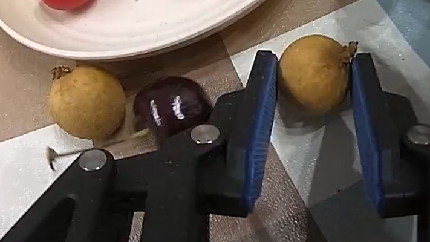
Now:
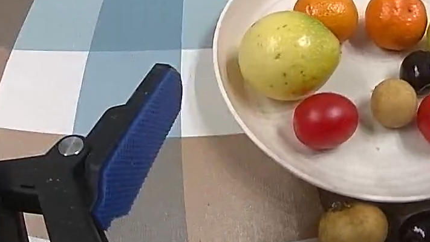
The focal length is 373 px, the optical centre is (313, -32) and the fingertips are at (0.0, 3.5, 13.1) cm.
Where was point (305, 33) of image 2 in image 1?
out of view
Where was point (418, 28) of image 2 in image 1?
out of view
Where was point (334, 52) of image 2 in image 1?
out of view
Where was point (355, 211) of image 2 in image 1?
[69, 76]
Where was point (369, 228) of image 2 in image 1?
[76, 95]
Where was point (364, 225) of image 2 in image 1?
[71, 91]
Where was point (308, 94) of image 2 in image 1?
out of view
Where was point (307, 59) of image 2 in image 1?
out of view
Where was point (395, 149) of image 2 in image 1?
out of view
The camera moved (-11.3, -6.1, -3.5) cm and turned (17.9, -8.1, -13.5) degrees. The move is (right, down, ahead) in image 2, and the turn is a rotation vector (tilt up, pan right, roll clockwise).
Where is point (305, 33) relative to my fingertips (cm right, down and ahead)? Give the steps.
In image 1: out of view, so can't triangulate
Depth by eye ≈ 21.7 cm
Right of the camera = (x − centre x) × depth / focal length = (305 − 313) × 21.7 / 373 = -0.5 cm
Down from the camera = (y − centre y) × depth / focal length = (33 − (-32)) × 21.7 / 373 = 3.8 cm
Offset = (right, down, depth) − fingertips = (-0.5, 3.8, 21.7) − (0.0, 3.5, 13.1) = (-0.5, 0.3, 8.6) cm
Is that point where the fingertips would close? no
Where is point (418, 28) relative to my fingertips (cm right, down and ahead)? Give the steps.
In image 1: out of view, so can't triangulate
Depth by eye ≈ 26.8 cm
Right of the camera ≈ 7.8 cm
Down from the camera ≈ 4.5 cm
Offset = (right, down, depth) − fingertips = (7.8, 4.5, 26.8) − (0.0, 3.5, 13.1) = (7.8, 1.0, 13.7) cm
Is that point where the fingertips would close? no
